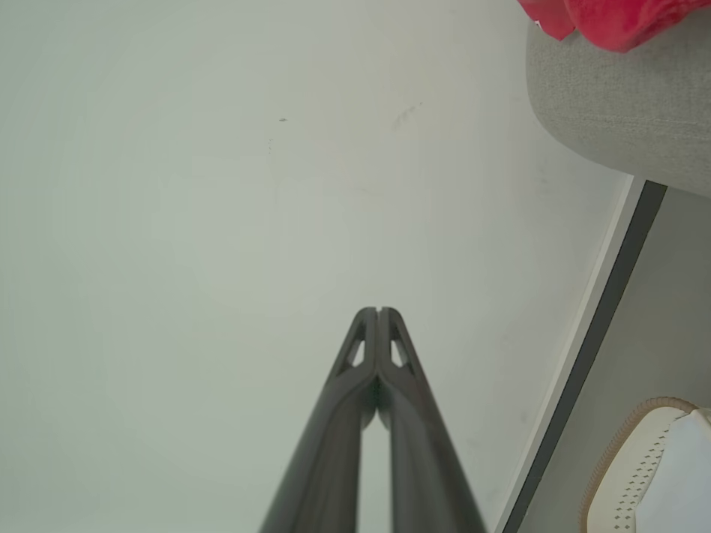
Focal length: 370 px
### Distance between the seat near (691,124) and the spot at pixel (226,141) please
51.1 centimeters

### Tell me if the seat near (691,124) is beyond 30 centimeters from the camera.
No

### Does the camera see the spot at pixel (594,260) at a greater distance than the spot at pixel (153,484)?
No

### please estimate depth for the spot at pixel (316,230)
57.9 centimeters

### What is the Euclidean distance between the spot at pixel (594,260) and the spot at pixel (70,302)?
87.9 centimeters

